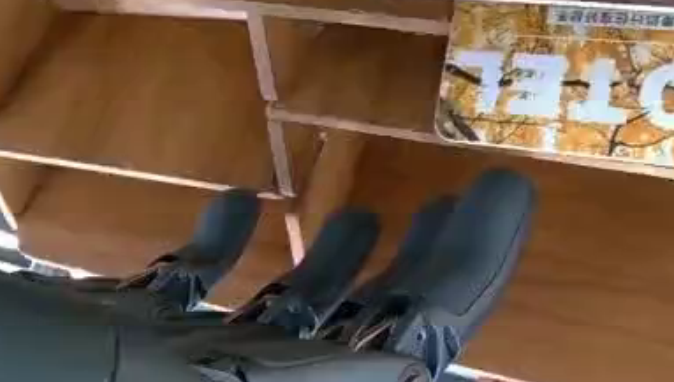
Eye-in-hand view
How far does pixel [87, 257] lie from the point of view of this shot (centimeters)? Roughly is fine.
22 cm
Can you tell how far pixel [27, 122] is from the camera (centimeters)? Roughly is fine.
22 cm
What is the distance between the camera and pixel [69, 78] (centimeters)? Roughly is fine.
22 cm
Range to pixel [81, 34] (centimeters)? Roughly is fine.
23 cm
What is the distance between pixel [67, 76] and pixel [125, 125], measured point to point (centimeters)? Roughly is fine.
3 cm
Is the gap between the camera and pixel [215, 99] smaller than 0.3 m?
Yes
